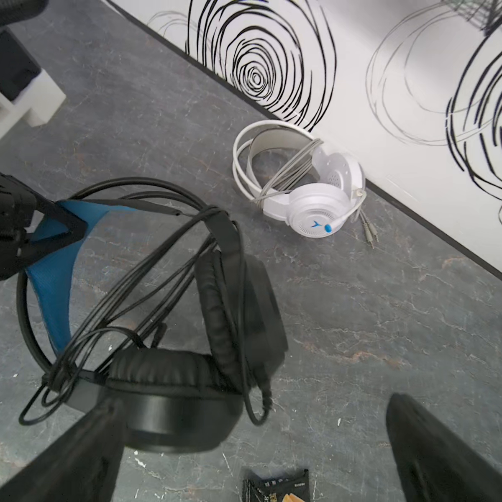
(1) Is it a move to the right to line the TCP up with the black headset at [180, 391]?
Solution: nope
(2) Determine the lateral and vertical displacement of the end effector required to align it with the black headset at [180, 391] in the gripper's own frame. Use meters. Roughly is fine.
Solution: 0.04 m left, then 0.06 m down
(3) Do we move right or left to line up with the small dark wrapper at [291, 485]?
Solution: right
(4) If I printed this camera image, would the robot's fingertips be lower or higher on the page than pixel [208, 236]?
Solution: lower
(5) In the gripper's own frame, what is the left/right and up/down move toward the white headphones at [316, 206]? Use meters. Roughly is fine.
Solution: 0.09 m right, then 0.04 m down
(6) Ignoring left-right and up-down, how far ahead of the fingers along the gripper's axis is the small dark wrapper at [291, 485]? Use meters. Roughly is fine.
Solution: 0.11 m
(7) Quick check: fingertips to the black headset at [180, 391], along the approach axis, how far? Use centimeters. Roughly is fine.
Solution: 5 cm
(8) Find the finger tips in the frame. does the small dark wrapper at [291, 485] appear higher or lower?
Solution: lower
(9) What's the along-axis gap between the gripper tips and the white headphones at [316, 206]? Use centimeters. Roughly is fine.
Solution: 31 cm
